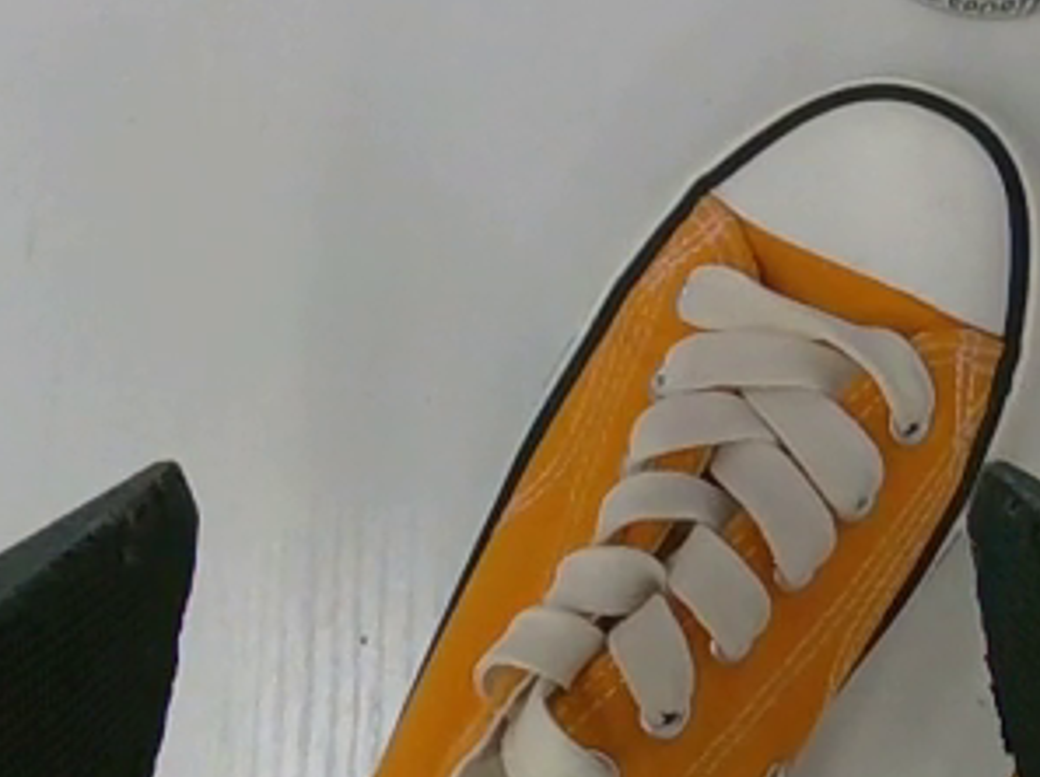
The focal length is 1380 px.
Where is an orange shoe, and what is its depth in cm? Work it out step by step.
Pixel: (758, 442)
Edge pixels: (476, 553), (802, 745)
Size in pixels = √((802 − 476)² + (745 − 553)²) = 378 px
Actual size ≈ 7.1 cm
Depth = focal length × actual size ÷ size in pixels = 1380 × 7.1 ÷ 378 = 25.9 cm
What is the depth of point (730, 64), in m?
0.315
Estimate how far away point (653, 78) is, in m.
0.318
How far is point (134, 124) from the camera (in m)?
0.340
